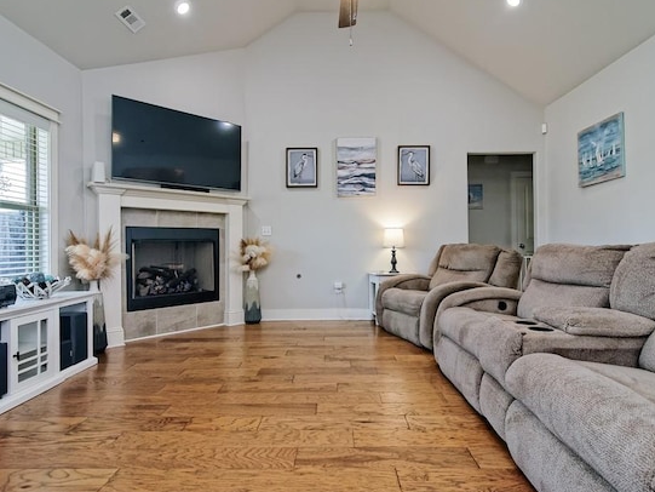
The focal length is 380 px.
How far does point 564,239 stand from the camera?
4.58m

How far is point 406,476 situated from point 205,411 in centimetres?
121

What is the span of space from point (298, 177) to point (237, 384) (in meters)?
2.95

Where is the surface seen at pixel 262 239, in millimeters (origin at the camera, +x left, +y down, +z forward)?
(839, -86, 4918)

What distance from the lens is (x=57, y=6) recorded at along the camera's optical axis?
3079mm

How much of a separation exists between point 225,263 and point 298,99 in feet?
7.52

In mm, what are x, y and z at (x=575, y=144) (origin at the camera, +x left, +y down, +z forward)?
(-2803, -1142, 4303)

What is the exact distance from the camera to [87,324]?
3.07 m

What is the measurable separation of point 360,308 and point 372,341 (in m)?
1.17

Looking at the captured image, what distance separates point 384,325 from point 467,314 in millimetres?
1751

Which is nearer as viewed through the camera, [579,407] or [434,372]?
[579,407]

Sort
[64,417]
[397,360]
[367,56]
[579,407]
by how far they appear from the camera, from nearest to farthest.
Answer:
[579,407], [64,417], [397,360], [367,56]

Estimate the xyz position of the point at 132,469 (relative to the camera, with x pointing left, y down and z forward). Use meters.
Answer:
(0.83, 0.95, 1.63)

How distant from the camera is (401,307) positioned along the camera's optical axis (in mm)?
3834

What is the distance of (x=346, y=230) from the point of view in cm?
496

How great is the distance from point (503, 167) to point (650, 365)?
5199 millimetres

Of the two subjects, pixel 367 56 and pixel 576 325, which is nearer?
pixel 576 325

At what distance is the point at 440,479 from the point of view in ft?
5.08

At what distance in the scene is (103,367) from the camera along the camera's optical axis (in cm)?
306

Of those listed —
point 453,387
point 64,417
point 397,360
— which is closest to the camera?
point 64,417

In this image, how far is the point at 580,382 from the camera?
127cm

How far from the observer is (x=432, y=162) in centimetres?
496

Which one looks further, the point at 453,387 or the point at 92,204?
the point at 92,204
